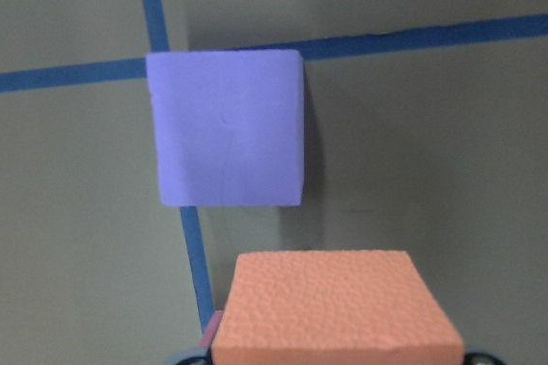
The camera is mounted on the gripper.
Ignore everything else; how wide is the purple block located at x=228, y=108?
Best guess: 2.3 inches.
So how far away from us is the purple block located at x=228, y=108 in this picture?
Its depth is about 6.8 inches.
